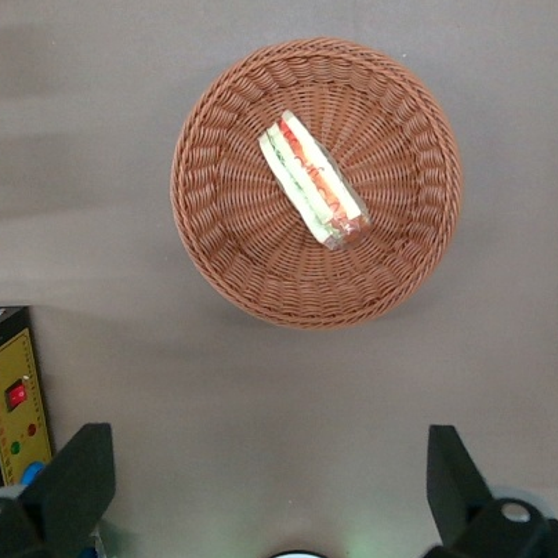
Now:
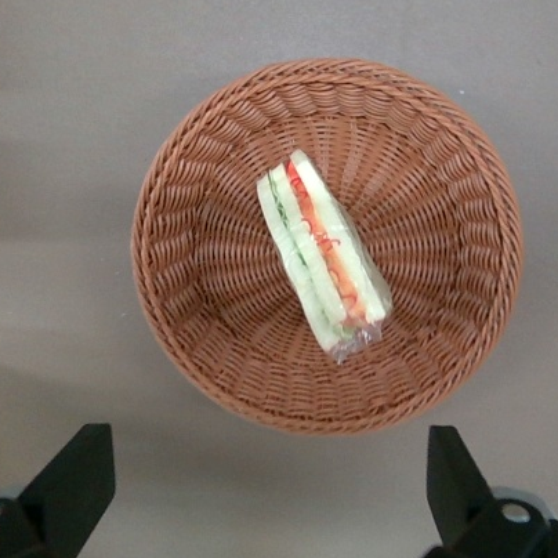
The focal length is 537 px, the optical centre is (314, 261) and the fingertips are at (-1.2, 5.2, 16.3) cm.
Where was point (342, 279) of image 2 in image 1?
[328, 192]
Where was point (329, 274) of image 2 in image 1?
[318, 191]
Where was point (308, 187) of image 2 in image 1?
[297, 135]
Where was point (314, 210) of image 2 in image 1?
[303, 150]
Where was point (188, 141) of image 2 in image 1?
[205, 112]
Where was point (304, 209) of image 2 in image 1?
[296, 150]
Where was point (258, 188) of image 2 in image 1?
[260, 142]
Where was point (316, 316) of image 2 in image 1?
[312, 220]
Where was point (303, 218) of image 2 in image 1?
[295, 157]
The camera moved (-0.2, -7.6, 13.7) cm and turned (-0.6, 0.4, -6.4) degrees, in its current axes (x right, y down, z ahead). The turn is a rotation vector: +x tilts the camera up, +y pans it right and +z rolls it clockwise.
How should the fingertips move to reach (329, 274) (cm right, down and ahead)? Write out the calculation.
Same point in image 1: (318, 191)
Lens distortion: small
With the camera's turn undone = (318, 191) rotated by (0.6, -0.4, 6.4) degrees = (322, 186)
Parallax in y = 186 - 274 = -88 px
Pixels from centre = 186 - 261 = -75 px
Depth = (focal length * move down - pixels from centre * move ahead) / parallax = (537 * (-7.6) - (-75) * 13.7) / (-88) = (-4081.2 - (-1027.5)) / (-88) = -3053.7 / (-88) = 34.7 cm
Right of the camera = (x - centre x) * depth / focal length = (329 - 314) * 34.7 / 537 = 1.0 cm
Down from the camera = (y - centre y) * depth / focal length = (274 - 261) * 34.7 / 537 = 0.8 cm
From the fingertips = (right, down, depth) - fingertips = (1.0, 0.8, 34.7) - (-1.2, 5.2, 16.3) = (2.2, -4.4, 18.4) cm
Between the fingers? no
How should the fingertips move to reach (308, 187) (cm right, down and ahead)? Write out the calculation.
Same point in image 1: (297, 135)
Lens distortion: small
With the camera's turn undone = (297, 135) rotated by (0.6, -0.4, 6.4) degrees = (308, 128)
Parallax in y = 128 - 187 = -59 px
Pixels from centre = 128 - 261 = -133 px
Depth = (focal length * move down - pixels from centre * move ahead) / parallax = (537 * (-7.6) - (-133) * 13.7) / (-59) = (-4081.2 - (-1822.1)) / (-59) = -2259.1 / (-59) = 38.3 cm
Right of the camera = (x - centre x) * depth / focal length = (308 - 314) * 38.3 / 537 = -0.4 cm
Down from the camera = (y - centre y) * depth / focal length = (187 - 261) * 38.3 / 537 = -5.3 cm
From the fingertips = (right, down, depth) - fingertips = (-0.4, -5.3, 38.3) - (-1.2, 5.2, 16.3) = (0.8, -10.5, 22.0) cm
Between the fingers? no
